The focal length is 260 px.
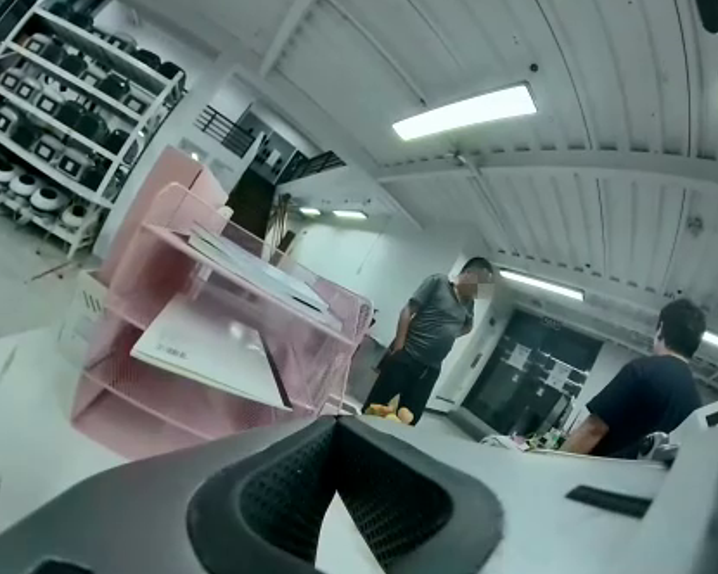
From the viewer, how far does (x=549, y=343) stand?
407.8 centimetres

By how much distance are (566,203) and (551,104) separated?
1155 mm

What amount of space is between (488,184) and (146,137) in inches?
143.61

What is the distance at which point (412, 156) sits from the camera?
9.747 feet

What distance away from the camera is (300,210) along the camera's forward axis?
18.049 feet

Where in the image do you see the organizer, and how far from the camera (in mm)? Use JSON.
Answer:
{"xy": [123, 410], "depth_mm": 238}

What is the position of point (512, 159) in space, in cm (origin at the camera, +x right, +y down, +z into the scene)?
(137.4, -111.2, 202.9)

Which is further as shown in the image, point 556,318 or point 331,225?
point 331,225

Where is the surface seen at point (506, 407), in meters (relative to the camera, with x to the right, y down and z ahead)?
(2.645, 2.126, 4.159)

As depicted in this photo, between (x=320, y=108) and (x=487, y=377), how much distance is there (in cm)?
520.5

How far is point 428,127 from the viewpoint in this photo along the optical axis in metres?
1.84

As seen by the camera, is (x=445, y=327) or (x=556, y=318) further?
(x=556, y=318)

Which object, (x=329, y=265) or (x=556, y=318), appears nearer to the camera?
(x=556, y=318)

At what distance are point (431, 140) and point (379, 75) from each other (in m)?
0.87

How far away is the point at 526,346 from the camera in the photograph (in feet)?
14.23

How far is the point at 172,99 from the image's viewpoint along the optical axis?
187.5 centimetres

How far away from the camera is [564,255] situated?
9.745 feet

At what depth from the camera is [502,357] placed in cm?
458.1
